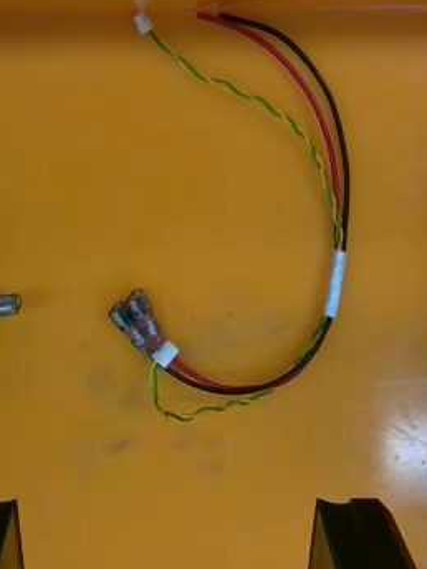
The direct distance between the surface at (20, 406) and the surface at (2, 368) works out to 17mm.
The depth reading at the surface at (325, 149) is 218mm.
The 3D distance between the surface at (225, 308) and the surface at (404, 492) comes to 110mm.
